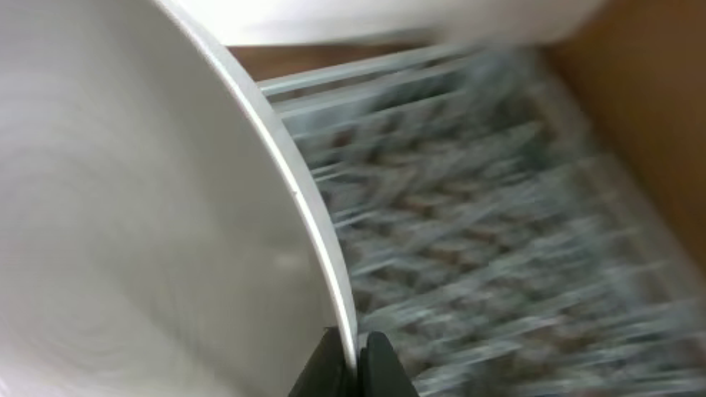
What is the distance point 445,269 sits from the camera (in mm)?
452

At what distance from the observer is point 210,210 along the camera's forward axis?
0.372 feet

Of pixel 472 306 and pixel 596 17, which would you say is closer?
pixel 472 306

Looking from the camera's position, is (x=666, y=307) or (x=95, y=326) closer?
(x=95, y=326)

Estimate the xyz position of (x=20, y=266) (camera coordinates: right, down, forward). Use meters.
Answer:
(-0.102, 0.021, 0.141)

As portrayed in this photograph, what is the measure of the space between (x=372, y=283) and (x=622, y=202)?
271 millimetres

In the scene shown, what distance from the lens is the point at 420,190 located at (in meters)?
0.480

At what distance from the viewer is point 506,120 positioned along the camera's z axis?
0.537 meters

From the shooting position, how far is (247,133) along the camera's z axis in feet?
0.305

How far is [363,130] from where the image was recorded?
48.4 centimetres

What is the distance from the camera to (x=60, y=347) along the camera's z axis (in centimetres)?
14.7

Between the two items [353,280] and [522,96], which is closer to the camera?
[353,280]

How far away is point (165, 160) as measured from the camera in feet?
0.378

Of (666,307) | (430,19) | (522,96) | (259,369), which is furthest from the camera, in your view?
(430,19)

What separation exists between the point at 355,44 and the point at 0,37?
49.3 cm

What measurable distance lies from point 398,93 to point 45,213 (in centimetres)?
38.4

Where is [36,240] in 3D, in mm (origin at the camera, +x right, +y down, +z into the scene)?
(-95, 13, 137)

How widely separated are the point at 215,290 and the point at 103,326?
47 mm

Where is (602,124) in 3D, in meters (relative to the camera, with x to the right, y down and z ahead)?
(0.348, -0.103, 0.644)

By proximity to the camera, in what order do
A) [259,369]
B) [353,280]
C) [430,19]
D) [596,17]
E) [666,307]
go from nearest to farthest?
[259,369] → [353,280] → [666,307] → [430,19] → [596,17]

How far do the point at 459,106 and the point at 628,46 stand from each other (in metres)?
0.286

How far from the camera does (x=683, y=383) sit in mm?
429
